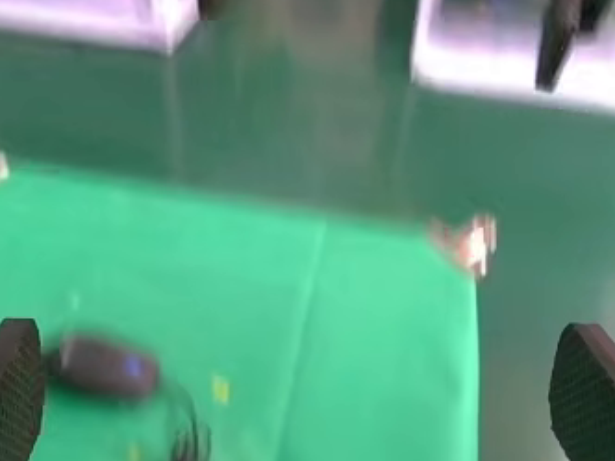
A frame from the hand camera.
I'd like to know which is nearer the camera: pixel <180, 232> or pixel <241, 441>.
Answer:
pixel <241, 441>
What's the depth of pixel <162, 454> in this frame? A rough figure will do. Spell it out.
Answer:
sixty-one centimetres
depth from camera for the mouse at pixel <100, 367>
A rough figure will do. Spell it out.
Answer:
sixty-four centimetres
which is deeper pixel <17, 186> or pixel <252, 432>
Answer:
pixel <17, 186>
